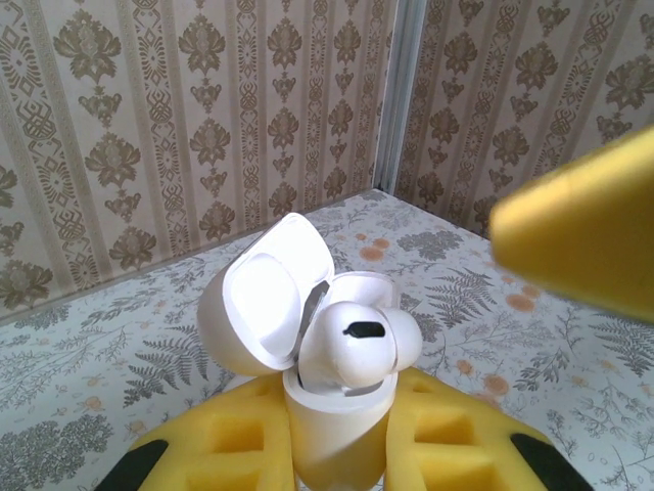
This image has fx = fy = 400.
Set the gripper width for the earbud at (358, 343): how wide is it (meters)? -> 0.015m, roughly.
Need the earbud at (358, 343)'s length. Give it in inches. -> Best guess, 0.9in.
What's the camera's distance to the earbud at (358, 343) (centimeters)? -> I'd say 6.7cm.
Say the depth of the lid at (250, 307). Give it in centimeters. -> I'd estimate 7.7cm.
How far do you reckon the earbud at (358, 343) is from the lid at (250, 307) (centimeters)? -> My estimate is 2.3cm.
